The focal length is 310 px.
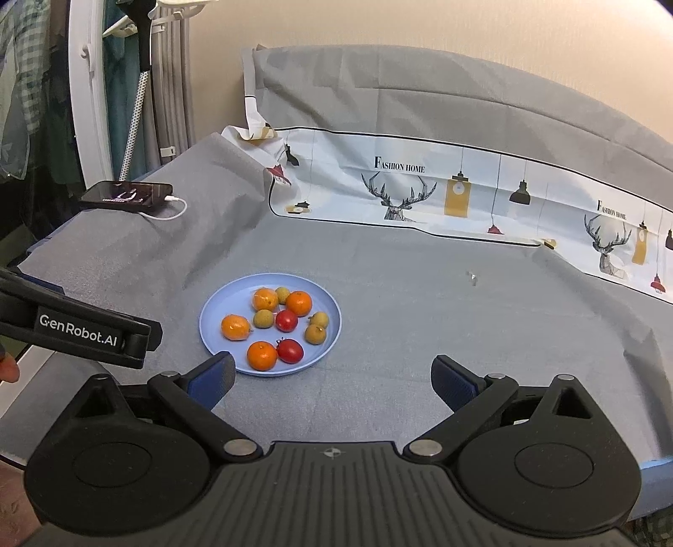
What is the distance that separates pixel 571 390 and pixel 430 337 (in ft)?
1.260

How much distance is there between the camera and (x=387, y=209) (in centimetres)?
76.4

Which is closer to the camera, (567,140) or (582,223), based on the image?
(567,140)

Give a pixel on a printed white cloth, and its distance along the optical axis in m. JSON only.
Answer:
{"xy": [462, 188], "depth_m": 0.716}

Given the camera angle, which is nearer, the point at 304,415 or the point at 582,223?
the point at 304,415

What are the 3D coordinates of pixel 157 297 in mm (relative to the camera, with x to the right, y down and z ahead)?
(-247, 22, 390)

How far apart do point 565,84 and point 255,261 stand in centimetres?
100.2

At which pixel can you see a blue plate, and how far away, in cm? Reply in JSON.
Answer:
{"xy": [227, 298], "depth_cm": 46.5}

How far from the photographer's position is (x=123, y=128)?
2.532 ft

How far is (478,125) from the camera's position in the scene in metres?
0.633

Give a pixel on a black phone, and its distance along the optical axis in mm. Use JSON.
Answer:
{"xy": [126, 194], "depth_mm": 397}

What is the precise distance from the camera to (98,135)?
806mm

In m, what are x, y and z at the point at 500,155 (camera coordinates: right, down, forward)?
(0.404, -0.307, 0.646)

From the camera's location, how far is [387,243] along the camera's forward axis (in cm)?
64.7

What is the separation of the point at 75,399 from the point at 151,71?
94.9 centimetres

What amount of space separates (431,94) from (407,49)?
0.139 metres

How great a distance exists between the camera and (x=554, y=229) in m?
0.676

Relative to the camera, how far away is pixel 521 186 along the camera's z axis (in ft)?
2.159

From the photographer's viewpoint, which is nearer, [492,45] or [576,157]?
[576,157]

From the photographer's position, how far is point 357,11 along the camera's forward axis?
67.5 centimetres
